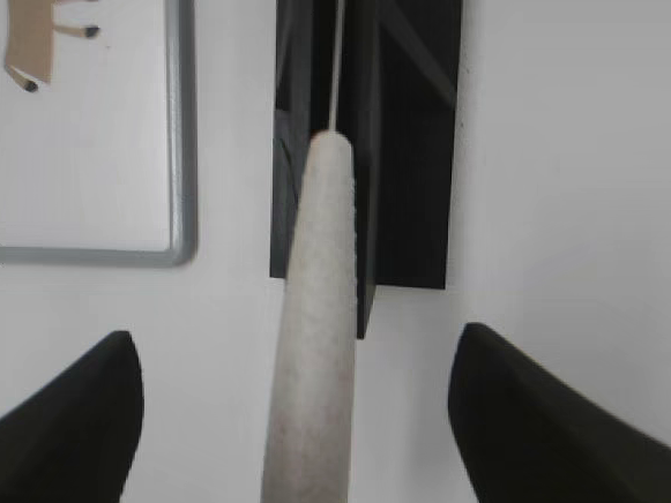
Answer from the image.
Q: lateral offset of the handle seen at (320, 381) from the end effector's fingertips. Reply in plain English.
0.2 inches right, approximately.

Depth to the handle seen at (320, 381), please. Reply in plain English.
Roughly 4.6 inches from the viewpoint.

